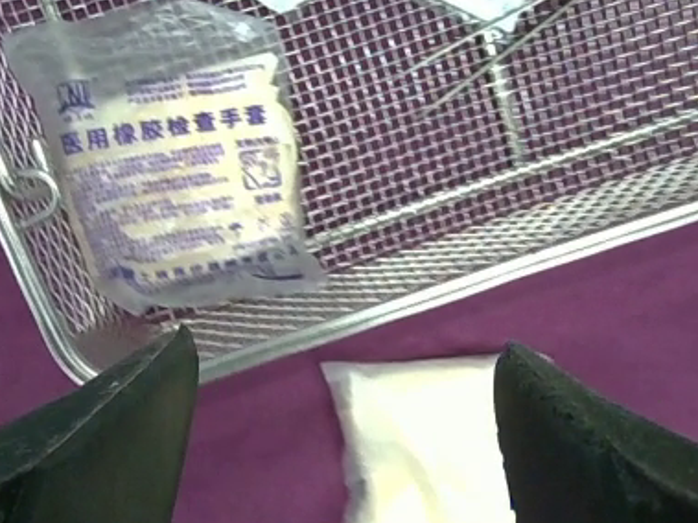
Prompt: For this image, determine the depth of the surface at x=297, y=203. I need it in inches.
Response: It's roughly 10.7 inches from the lens.

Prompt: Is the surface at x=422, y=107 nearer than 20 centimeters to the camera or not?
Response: No

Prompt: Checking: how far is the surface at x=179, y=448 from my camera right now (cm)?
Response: It's roughly 13.6 centimeters from the lens.

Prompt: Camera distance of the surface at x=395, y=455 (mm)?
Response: Close to 294 millimeters.

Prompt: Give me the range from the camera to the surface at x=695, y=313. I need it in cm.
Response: The camera is 31.5 centimeters from the surface at x=695, y=313.

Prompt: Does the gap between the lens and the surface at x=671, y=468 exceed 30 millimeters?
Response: Yes

